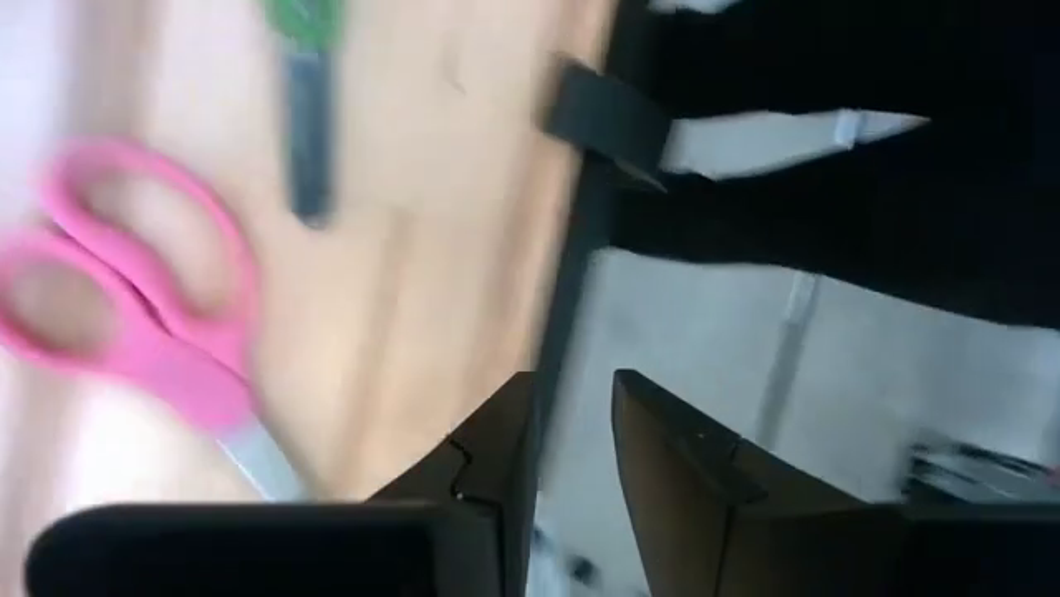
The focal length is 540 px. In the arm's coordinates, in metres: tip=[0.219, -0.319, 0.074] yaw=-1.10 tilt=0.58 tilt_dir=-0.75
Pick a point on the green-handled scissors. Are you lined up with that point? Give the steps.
Green-handled scissors: pixel (315, 42)
Spot straight below the gripper: (431, 325)
Gap right in the picture ≈ -0.033 m
Gap up in the picture ≈ 0.084 m
Picture right, in the arm's axes = (cos(yaw), sin(yaw)) = (cos(-1.10), sin(-1.10)) = (0.454, -0.891)
Picture up, in the arm's axes = (-sin(yaw), cos(yaw)) = (0.891, 0.454)
Move = gap right × picture right + gap up × picture up = -0.033 × (0.454, -0.891) + 0.084 × (0.891, 0.454) = (0.060, 0.068) m
New position = tip + move = (0.219, -0.319) + (0.060, 0.068) = (0.279, -0.251) m
Distance to move = √(0.060² + 0.068²) = 0.091 m
Lined up (within 0.02 m)? 0.091 ≥ 0.02, so no
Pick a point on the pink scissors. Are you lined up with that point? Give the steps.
Pink scissors: pixel (174, 350)
Spot straight below the gripper: (431, 325)
Gap right in the picture ≈ -0.073 m
Gap up in the picture ≈ 0.001 m
Picture right, in the arm's axes = (cos(yaw), sin(yaw)) = (cos(-1.10), sin(-1.10)) = (0.454, -0.891)
Picture up, in the arm's axes = (-sin(yaw), cos(yaw)) = (0.891, 0.454)
Move = gap right × picture right + gap up × picture up = -0.073 × (0.454, -0.891) + 0.001 × (0.891, 0.454) = (-0.032, 0.065) m
New position = tip + move = (0.219, -0.319) + (-0.032, 0.065) = (0.187, -0.254) m
Distance to move = √((-0.032)² + 0.065²) = 0.072 m
Lined up (within 0.02 m)? 0.072 ≥ 0.02, so no
